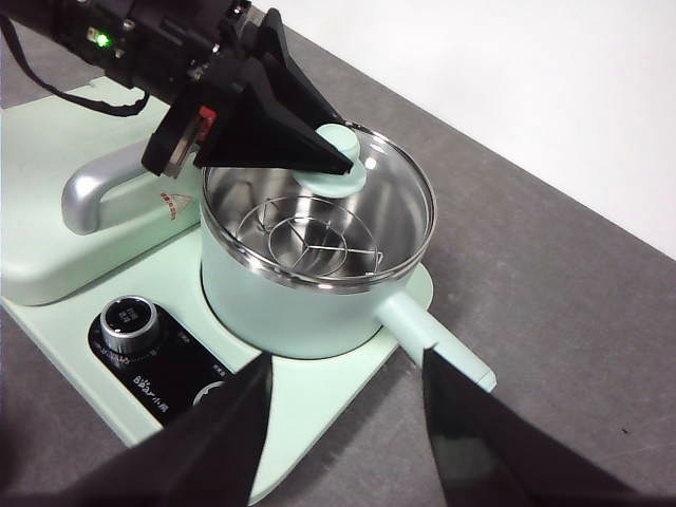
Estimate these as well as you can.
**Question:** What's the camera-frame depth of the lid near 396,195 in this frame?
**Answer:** Around 0.343 m.

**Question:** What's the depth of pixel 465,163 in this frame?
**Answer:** Around 0.638 m.

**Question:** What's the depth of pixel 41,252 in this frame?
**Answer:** Around 0.302 m.

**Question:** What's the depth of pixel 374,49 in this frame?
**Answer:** Around 0.717 m.

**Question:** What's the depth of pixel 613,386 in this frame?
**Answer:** Around 0.448 m.

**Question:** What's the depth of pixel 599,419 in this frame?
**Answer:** Around 0.420 m.

